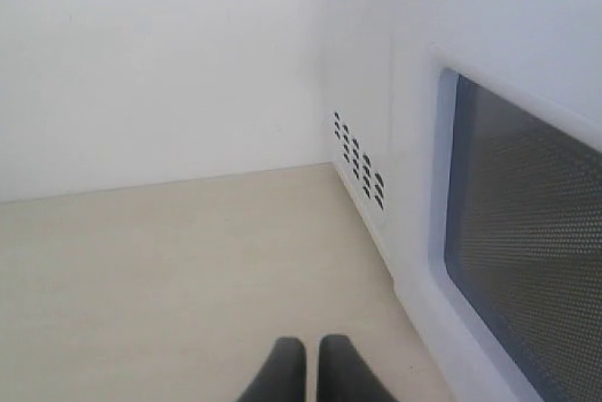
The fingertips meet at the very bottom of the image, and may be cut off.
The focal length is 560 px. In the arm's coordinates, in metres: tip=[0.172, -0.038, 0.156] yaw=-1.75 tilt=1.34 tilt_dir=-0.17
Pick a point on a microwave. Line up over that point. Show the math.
Microwave: at (521, 278)
Where the gripper would land: below the picture
Error right in the picture ≈ 0.094 m
Error up in the picture ≈ 0.137 m
Picture right, in the arm's axes = (cos(yaw), sin(yaw)) = (cos(-1.75), sin(-1.75)) = (-0.178, -0.984)
Picture up, in the arm's axes = (-sin(yaw), cos(yaw)) = (0.984, -0.178)
Move = error right × picture right + error up × picture up = 0.094 × (-0.178, -0.984) + 0.137 × (0.984, -0.178) = (0.118, -0.117) m
New position = tip + move = (0.172, -0.038) + (0.118, -0.117) = (0.290, -0.155) m
Length of the move = √(0.118² + (-0.117)²) = 0.166 m
Lined up to begin with (within 0.02 m)? 0.166 ≥ 0.02, so no
